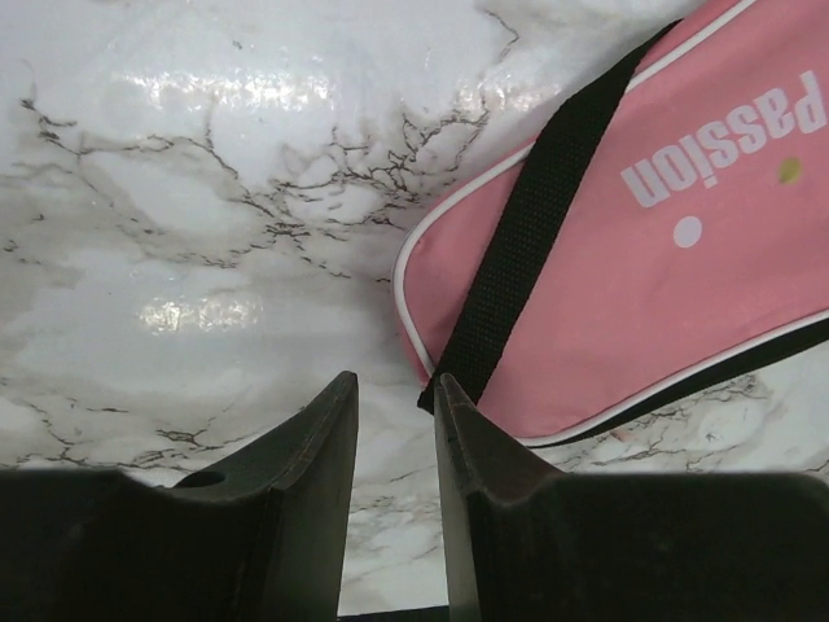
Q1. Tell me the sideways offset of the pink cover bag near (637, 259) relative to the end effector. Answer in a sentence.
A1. To be in line with the pink cover bag near (637, 259), the fingertips should slide 8.3 centimeters to the right.

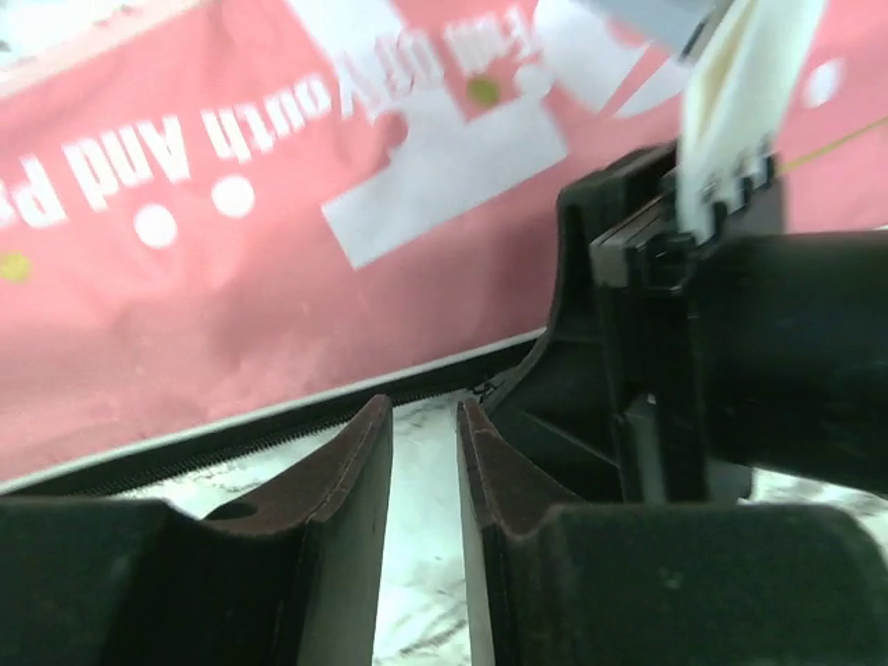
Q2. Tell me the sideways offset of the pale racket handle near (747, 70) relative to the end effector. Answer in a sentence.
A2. To be in line with the pale racket handle near (747, 70), the fingertips should slide 6.6 centimeters to the right.

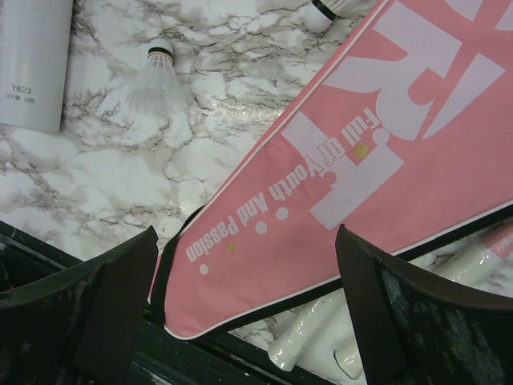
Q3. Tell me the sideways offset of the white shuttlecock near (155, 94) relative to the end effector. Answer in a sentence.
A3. To be in line with the white shuttlecock near (155, 94), the fingertips should slide 9.8 centimeters to the left.

